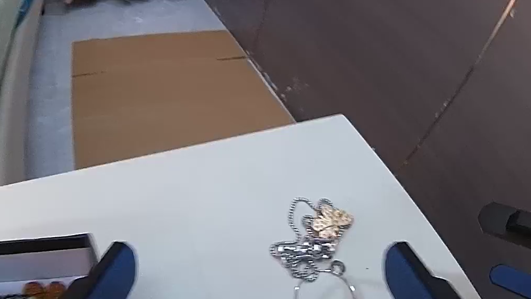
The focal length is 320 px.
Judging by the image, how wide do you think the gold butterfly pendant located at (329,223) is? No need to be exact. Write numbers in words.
three centimetres

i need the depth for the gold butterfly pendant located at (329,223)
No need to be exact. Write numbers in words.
twenty-seven centimetres

